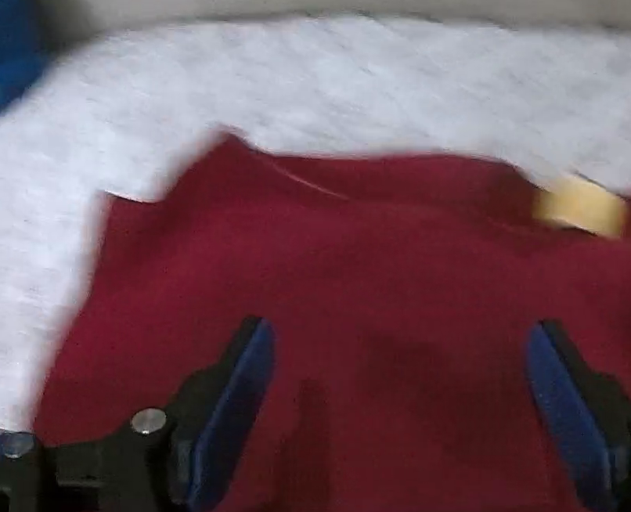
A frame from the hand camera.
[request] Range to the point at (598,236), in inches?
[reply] 5.4 inches
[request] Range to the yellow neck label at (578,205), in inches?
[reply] 5.9 inches
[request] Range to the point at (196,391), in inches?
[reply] 3.6 inches
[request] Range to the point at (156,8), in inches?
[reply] 15.5 inches
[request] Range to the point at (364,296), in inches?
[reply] 6.1 inches
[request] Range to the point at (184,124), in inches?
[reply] 11.3 inches
